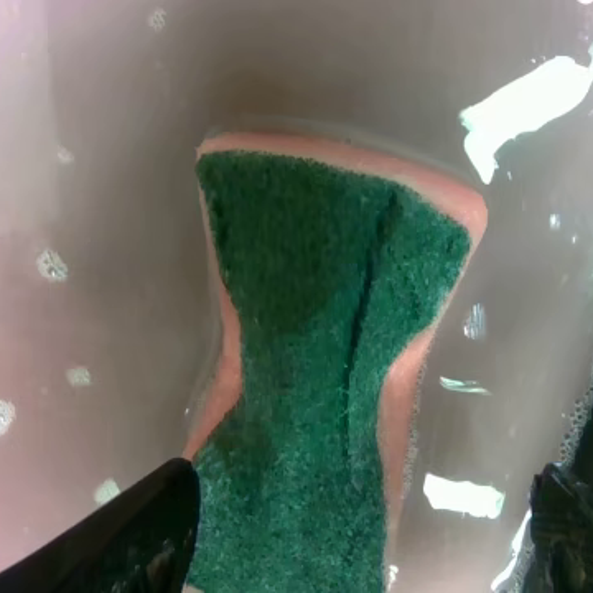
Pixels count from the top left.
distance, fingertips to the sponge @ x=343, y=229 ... 4.6 cm
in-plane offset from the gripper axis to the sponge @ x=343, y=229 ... left by 0.3 cm, up by 4.3 cm
